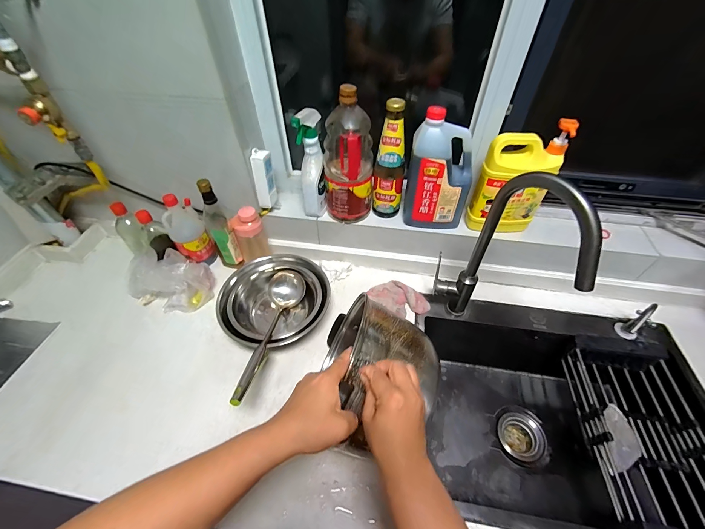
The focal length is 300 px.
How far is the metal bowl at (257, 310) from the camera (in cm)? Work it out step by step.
Edges: (216, 300), (330, 300)
Actual size ~ 26.7 cm
Apparent size = 330 - 216 = 114 px
Distance from the camera = focal length * actual size / apparent size = 300 * 26.7 / 114 = 70.3 cm
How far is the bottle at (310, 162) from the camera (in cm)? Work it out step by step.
Edges: (304, 107), (312, 217)
Actual size ~ 25.3 cm
Apparent size = sqrt((312 - 304)**2 + (217 - 107)**2) = 110 px
Distance from the camera = focal length * actual size / apparent size = 300 * 25.3 / 110 = 69.0 cm
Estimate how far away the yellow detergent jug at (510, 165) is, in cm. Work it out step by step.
Edges: (560, 118), (508, 232)
Actual size ~ 27.0 cm
Apparent size = sqrt((560 - 508)**2 + (232 - 118)**2) = 125 px
Distance from the camera = focal length * actual size / apparent size = 300 * 27.0 / 125 = 64.8 cm
